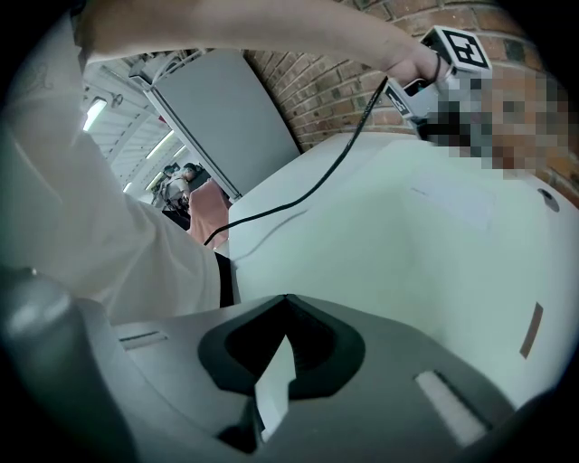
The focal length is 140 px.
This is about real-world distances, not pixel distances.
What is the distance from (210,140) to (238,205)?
468 mm

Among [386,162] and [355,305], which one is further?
[386,162]

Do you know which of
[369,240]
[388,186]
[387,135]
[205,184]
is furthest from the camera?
[205,184]

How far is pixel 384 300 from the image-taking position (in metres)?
0.118

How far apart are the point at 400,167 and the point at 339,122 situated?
16.82 inches

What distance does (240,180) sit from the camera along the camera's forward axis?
787 millimetres

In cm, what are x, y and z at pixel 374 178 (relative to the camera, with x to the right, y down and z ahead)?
(17.6, -10.3, 24.1)

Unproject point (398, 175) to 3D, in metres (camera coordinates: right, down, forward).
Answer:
(0.213, -0.103, 0.212)

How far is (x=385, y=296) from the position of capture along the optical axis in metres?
0.121

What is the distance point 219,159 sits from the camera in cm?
68.2

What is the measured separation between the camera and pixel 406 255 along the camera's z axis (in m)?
0.133

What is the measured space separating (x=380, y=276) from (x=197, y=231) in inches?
57.84

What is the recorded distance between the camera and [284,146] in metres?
0.796

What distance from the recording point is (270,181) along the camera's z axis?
511mm

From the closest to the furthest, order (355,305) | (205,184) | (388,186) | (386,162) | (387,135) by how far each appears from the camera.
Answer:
(355,305)
(388,186)
(386,162)
(387,135)
(205,184)

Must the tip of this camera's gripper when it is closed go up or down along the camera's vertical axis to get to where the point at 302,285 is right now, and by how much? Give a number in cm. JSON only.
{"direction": "down", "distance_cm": 2.5}

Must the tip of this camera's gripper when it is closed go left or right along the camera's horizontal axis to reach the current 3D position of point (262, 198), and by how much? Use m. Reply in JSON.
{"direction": "left", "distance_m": 0.077}

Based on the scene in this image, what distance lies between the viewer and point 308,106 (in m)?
0.543

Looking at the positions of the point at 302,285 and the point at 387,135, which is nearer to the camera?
the point at 302,285

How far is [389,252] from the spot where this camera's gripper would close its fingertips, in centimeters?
14.2

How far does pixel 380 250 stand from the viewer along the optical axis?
0.156 metres

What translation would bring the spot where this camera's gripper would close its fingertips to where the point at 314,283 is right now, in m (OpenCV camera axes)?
(0.042, 0.020, 0.067)

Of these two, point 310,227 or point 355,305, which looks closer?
point 355,305

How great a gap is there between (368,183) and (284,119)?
891 mm

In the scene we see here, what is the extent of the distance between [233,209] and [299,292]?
444 millimetres

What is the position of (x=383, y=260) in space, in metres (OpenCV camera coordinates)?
(0.116, 0.039, 0.146)

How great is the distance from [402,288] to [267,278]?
0.624 ft
